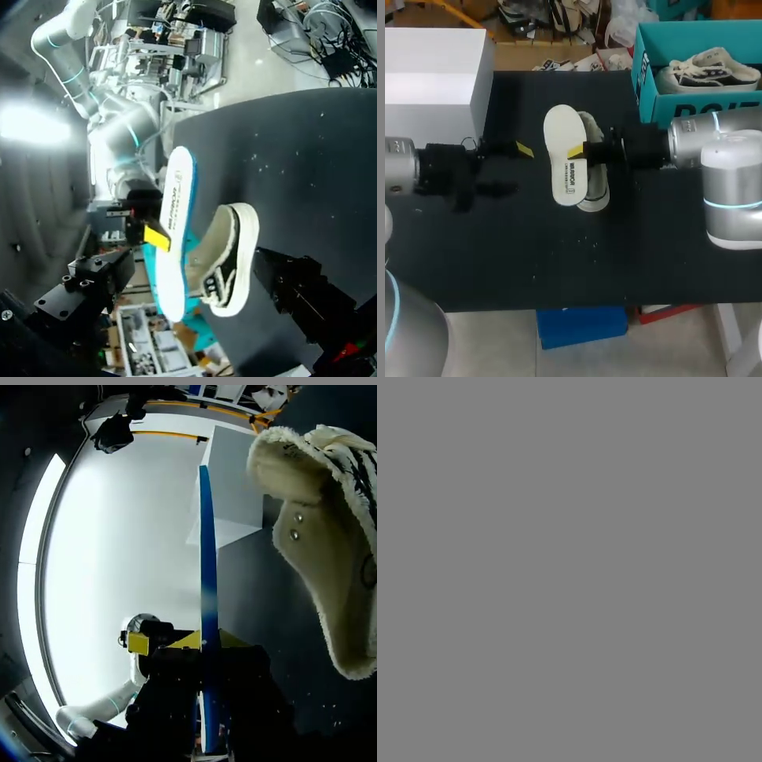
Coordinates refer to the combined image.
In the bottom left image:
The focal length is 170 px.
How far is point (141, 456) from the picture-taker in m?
1.526

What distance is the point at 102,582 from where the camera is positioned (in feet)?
4.838

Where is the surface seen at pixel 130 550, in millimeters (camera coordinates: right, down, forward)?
(-556, -210, 1512)

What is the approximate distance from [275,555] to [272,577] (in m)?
0.040

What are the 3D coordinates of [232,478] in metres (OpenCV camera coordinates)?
(0.092, -0.214, 0.323)

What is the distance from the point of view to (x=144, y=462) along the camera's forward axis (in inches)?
60.11

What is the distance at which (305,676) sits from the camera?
148 mm

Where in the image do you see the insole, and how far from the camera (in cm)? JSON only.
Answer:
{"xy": [207, 582], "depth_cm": 9.2}

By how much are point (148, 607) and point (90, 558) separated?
758 mm

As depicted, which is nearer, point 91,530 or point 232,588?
point 232,588

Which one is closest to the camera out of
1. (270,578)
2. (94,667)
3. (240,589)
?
(270,578)

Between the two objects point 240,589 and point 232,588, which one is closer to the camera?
point 240,589

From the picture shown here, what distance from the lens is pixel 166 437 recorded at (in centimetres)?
155.1

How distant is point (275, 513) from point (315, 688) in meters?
0.310

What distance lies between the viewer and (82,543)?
146.1cm

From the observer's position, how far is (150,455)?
5.030 feet

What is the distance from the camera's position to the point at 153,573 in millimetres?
1528

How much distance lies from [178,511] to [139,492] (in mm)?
468
